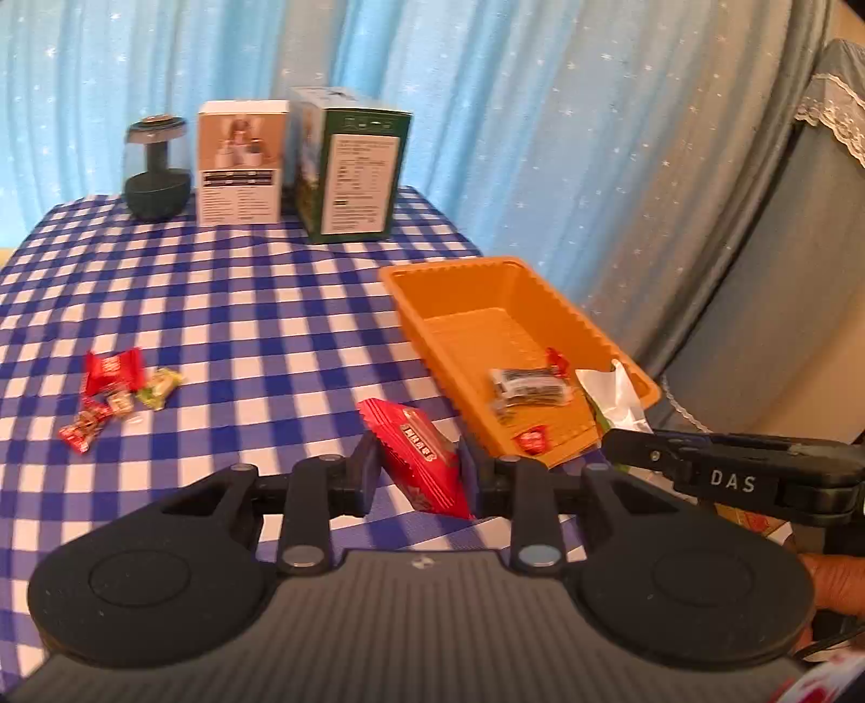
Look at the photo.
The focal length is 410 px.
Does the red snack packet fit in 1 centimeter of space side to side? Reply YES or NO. NO.
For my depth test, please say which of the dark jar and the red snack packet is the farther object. The dark jar.
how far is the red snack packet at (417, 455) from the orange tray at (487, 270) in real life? 39 centimeters.
